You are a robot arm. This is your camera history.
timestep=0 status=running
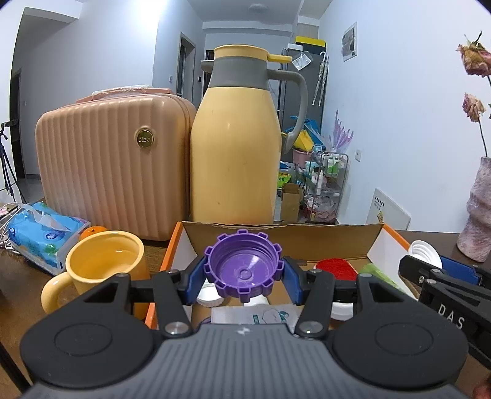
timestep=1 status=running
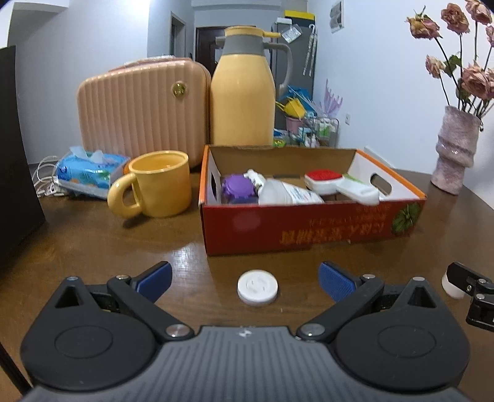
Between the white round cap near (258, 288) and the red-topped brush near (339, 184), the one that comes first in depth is the white round cap.
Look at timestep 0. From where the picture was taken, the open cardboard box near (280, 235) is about 0.326 m away.
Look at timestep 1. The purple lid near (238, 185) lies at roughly 0.375 m from the camera.
